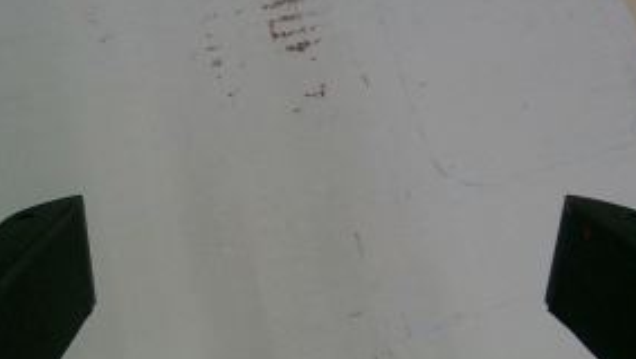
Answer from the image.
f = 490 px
Q: Tell me how far into the scene the brown smudges at (284, 12) sits, measured from the camera. No need to be exact. Spell it out.
A: three hundred nineteen millimetres
Q: what is distance of point (297, 200) to the camera
No need to be exact. Spell it out.
A: two hundred eighty-nine millimetres
Q: Please report the distance between the lens and point (362, 283). No need to be exact. Spell it out.
A: two hundred eighty-six millimetres
Q: Please tell me the depth of point (571, 313) as seen from the camera. No need to be exact. Spell it out.
A: ninety-five millimetres
Q: please estimate depth for point (7, 37)
No need to be exact. Spell it out.
A: two hundred seventy millimetres
Q: point (450, 50) or point (111, 28) nearer to camera
A: point (111, 28)
